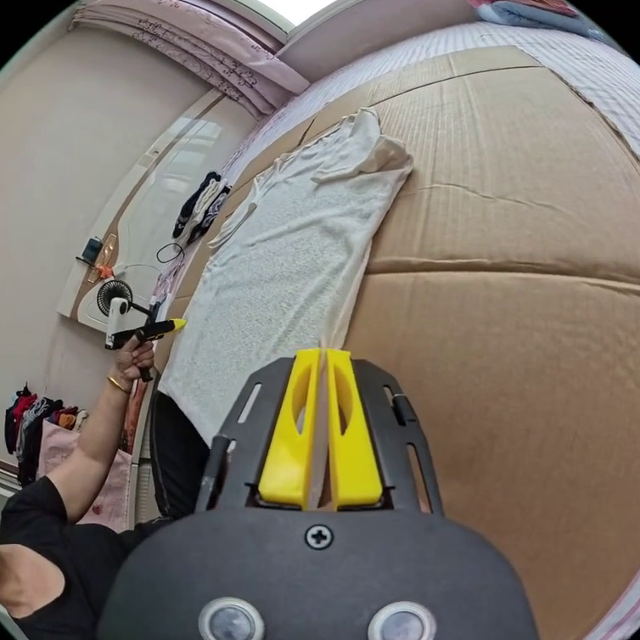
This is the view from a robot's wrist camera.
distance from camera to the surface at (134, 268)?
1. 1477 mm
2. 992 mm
1
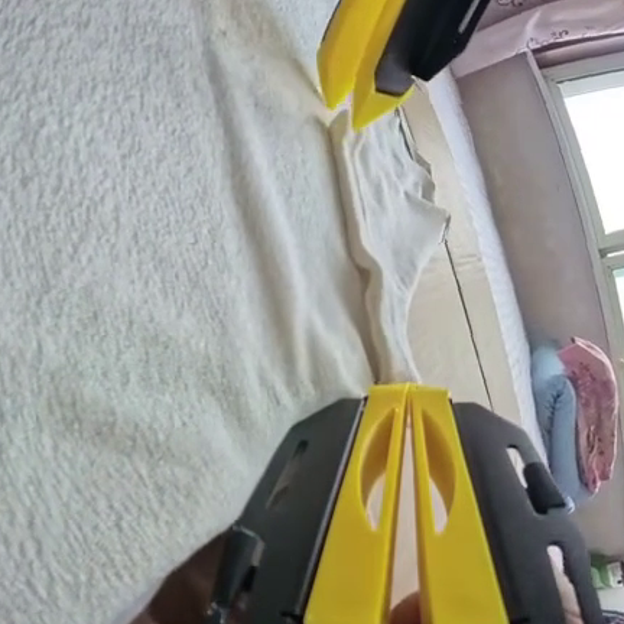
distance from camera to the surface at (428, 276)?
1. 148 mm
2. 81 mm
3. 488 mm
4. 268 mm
3
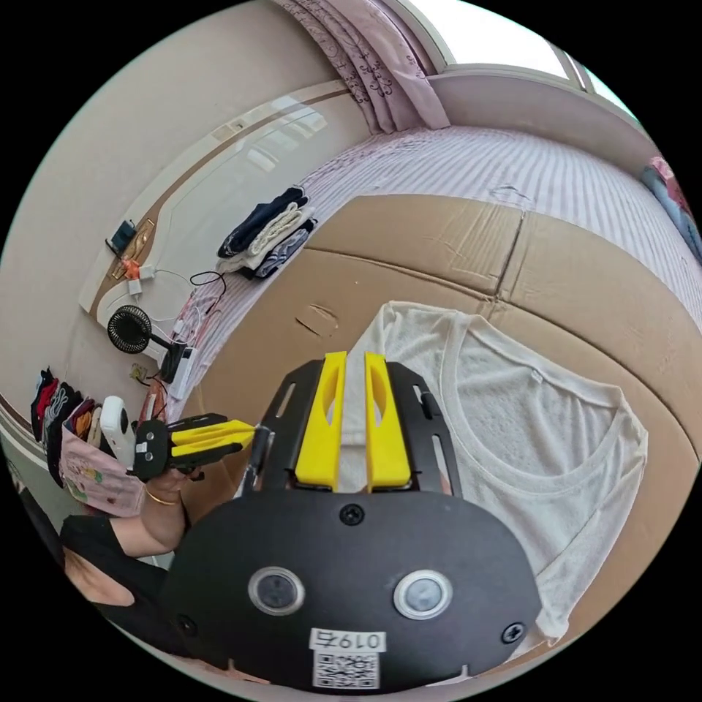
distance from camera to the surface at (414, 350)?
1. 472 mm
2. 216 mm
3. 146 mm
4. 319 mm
4
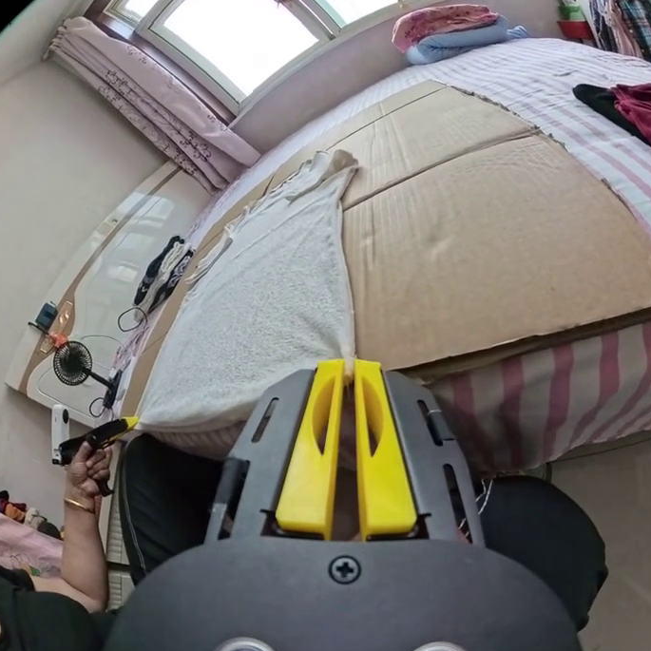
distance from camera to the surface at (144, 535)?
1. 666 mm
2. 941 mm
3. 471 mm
3
